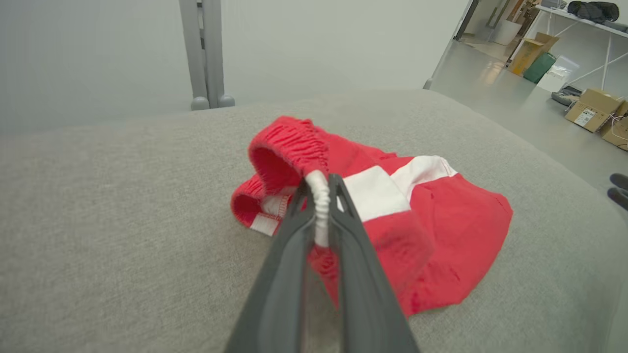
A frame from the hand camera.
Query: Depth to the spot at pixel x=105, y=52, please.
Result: Around 0.428 m.
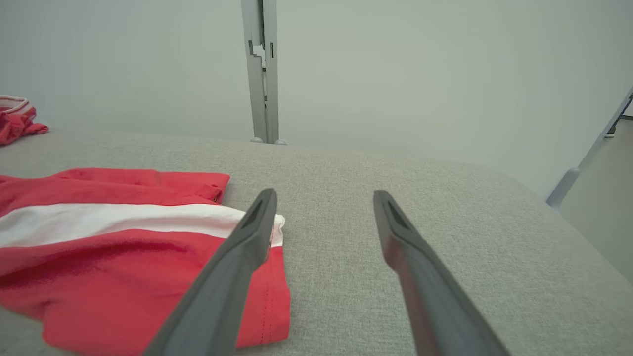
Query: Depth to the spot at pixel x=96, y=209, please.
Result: Around 0.196 m.
